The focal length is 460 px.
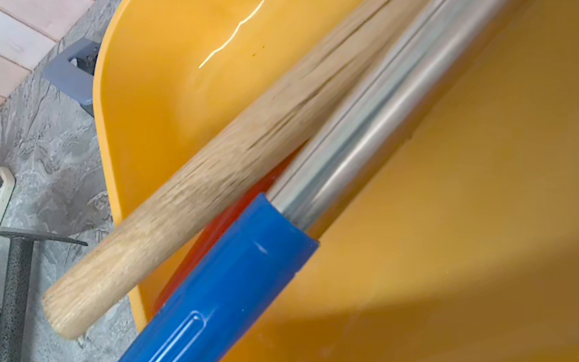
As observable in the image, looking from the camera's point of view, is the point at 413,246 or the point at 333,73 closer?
the point at 333,73

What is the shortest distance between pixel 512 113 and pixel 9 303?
1.301 feet

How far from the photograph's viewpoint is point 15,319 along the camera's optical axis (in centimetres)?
36.4

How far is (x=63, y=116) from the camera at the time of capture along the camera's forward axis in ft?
1.35

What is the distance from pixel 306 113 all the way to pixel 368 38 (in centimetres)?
2.9

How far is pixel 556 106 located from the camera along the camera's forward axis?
0.20 metres

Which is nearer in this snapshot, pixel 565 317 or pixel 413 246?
pixel 565 317

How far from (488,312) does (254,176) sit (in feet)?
0.32

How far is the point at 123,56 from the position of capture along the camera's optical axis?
0.26 meters

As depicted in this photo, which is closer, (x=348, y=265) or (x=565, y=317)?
(x=565, y=317)

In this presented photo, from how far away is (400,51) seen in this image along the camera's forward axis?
0.15 m

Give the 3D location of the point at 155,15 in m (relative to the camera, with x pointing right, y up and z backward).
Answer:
(-0.079, 0.092, -0.266)

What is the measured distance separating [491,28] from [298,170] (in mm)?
60

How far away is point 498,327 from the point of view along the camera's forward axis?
19.5 cm

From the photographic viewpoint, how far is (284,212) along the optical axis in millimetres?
151

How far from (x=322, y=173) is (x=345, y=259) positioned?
8.6cm

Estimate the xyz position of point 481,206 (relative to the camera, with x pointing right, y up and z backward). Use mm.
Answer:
(67, -10, -208)

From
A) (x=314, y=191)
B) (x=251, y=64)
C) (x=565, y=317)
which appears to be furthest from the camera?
(x=251, y=64)

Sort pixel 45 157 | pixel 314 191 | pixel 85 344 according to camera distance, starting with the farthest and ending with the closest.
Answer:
pixel 45 157, pixel 85 344, pixel 314 191

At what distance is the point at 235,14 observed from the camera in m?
0.29

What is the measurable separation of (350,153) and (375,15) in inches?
1.81

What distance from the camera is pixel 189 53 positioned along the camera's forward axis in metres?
0.29

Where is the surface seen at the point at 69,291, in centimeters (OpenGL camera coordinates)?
(-8.8, -4.2, -16.8)
